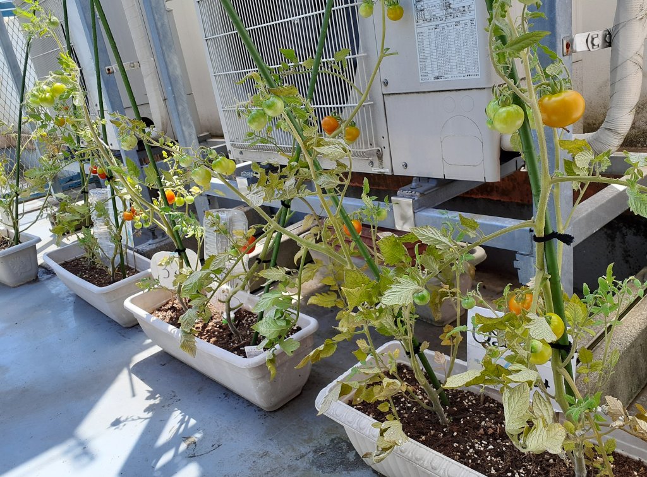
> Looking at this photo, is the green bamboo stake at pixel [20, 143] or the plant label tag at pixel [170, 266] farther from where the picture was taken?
the green bamboo stake
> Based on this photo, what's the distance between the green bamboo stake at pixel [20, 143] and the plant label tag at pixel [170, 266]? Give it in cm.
about 103 cm
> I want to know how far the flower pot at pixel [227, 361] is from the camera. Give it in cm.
about 163 cm
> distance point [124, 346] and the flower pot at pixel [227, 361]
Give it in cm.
about 56 cm
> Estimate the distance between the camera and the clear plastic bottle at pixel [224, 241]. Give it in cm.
about 182 cm
